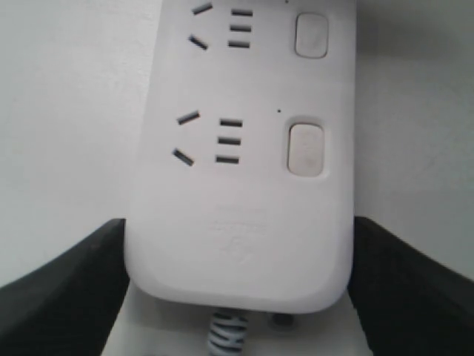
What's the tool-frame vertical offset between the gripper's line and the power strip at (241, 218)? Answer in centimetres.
up by 1.7
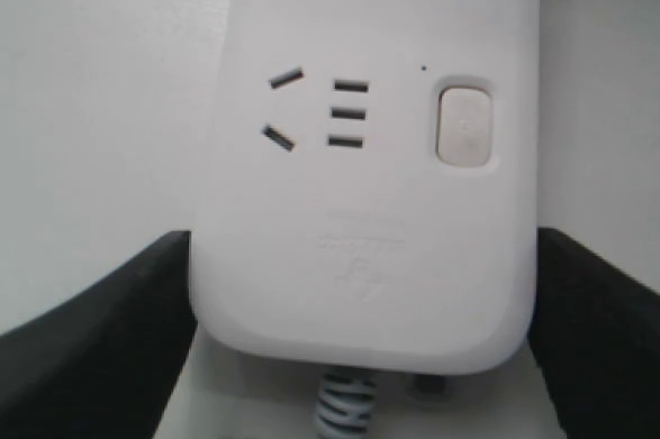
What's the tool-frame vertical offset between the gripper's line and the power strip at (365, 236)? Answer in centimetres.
up by 1.7
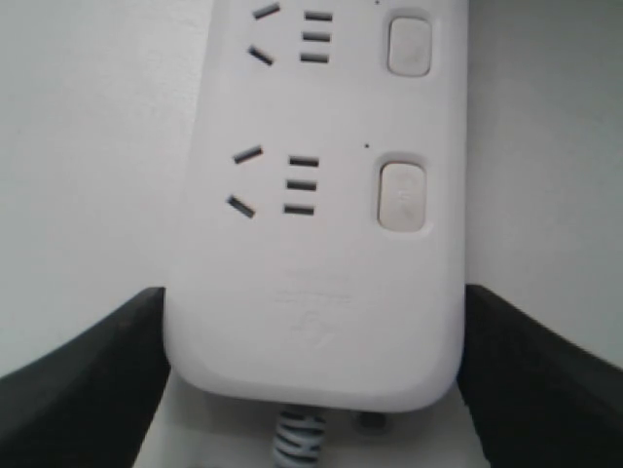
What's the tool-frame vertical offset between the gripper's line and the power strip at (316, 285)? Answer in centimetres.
up by 1.8
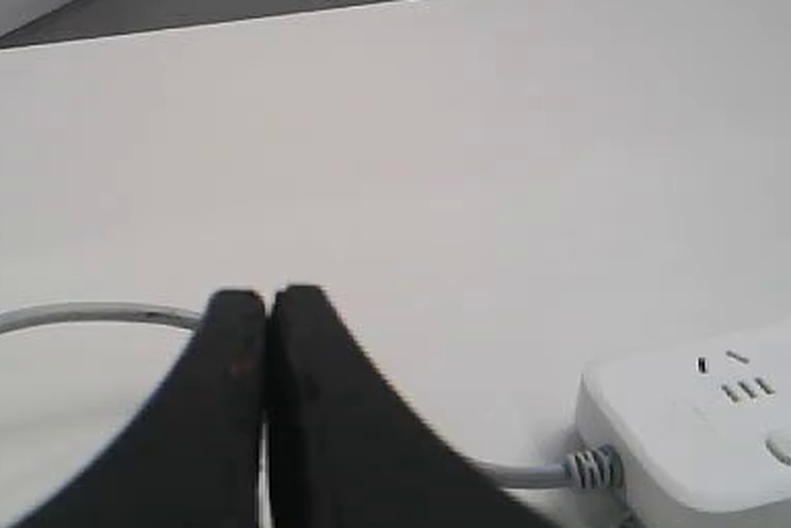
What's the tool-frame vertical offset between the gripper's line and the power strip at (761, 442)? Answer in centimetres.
down by 13.0
